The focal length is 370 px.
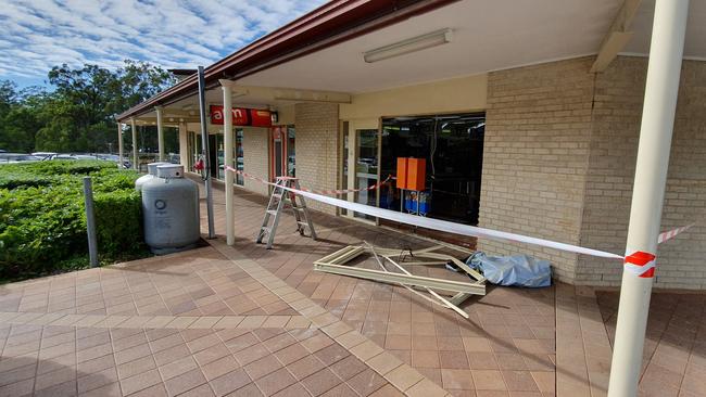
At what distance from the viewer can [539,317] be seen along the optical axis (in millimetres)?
3426

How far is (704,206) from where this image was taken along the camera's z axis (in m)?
4.10

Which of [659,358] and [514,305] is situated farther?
[514,305]

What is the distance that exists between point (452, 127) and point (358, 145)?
2.21m

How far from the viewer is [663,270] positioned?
13.8ft

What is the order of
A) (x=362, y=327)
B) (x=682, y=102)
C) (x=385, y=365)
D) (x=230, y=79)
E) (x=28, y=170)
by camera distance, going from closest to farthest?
(x=385, y=365) → (x=362, y=327) → (x=682, y=102) → (x=230, y=79) → (x=28, y=170)

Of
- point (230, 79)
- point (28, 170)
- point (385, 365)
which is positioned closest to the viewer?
point (385, 365)

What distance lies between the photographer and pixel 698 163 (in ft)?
13.2

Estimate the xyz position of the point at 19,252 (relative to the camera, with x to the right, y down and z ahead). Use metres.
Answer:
(-3.96, 0.64, 4.42)

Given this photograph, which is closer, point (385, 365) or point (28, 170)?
point (385, 365)

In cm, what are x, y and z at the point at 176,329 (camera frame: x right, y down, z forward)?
(-150, 111, 316)

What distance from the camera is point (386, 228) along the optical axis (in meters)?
6.90

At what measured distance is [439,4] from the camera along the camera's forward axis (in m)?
2.51

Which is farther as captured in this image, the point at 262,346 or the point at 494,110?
the point at 494,110

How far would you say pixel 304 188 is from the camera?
896 cm

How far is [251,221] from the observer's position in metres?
7.34

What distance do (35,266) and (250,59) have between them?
3.69 metres

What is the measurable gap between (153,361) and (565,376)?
291 cm

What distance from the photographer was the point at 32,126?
4450 centimetres

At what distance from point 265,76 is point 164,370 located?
4069 millimetres

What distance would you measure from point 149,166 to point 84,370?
13.0ft

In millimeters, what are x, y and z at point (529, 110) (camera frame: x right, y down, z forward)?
(2132, -1069, 4496)

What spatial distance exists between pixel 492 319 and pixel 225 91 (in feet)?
15.0
